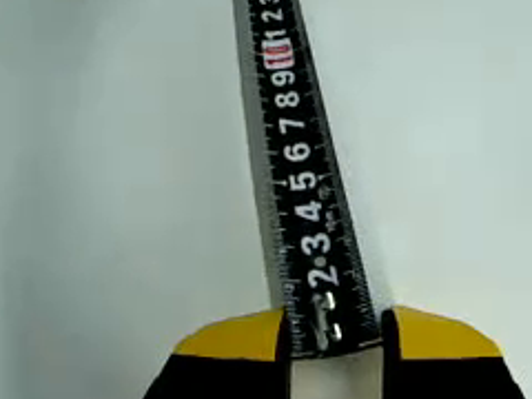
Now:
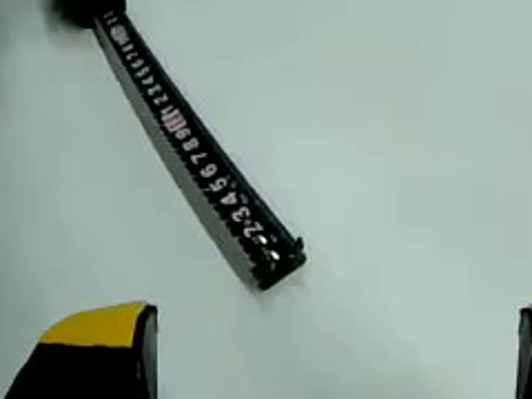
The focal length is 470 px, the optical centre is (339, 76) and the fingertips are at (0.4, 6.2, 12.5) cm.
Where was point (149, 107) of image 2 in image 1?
[252, 21]
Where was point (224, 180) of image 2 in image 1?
[313, 179]
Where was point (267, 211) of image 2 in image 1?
[354, 256]
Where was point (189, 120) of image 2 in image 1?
[299, 61]
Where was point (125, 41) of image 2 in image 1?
out of view
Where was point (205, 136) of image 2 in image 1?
[311, 94]
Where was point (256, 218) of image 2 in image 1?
[334, 260]
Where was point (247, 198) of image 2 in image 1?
[334, 222]
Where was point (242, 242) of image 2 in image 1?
[299, 285]
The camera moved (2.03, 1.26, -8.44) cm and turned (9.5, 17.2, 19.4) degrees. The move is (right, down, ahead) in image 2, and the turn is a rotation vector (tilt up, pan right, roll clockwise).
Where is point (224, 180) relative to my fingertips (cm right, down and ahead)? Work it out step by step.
In image 1: (313, 179)
Lens distortion: small
Without the rotation = (313, 179) rotated by (-9.5, -17.2, -19.4) degrees = (217, 300)
Parallax in y = 300 - 180 = 120 px
Pixels from centre = 300 - 76 = 224 px
Depth = (focal length · move down - pixels from centre · move ahead) / parallax = (470 · 1.26 - 224 · (-8.44)) / 120 = (592.2 - (-1890.56)) / 120 = 2482.76 / 120 = 20.7 cm
Right of the camera ≈ -5.2 cm
Down from the camera ≈ 4.7 cm
From the fingertips = (right, down, depth) - fingertips = (-5.2, 4.7, 20.7) - (0.4, 6.2, 12.5) = (-5.6, -1.5, 8.2) cm
Between the fingers? no
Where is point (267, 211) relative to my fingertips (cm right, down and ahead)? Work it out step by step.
In image 1: (354, 256)
Lens distortion: small
Without the rotation = (354, 256) rotated by (-9.5, -17.2, -19.4) degrees = (288, 363)
Parallax in y = 363 - 211 = 152 px
Pixels from centre = 363 - 76 = 287 px
Depth = (focal length · move down - pixels from centre · move ahead) / parallax = (470 · 1.26 - 287 · (-8.44)) / 152 = (592.2 - (-2422.28)) / 152 = 3014.48 / 152 = 19.8 cm
Right of the camera ≈ -3.1 cm
Down from the camera ≈ 5.9 cm
From the fingertips = (right, down, depth) - fingertips = (-3.1, 5.9, 19.8) - (0.4, 6.2, 12.5) = (-3.5, -0.3, 7.3) cm
Between the fingers? no
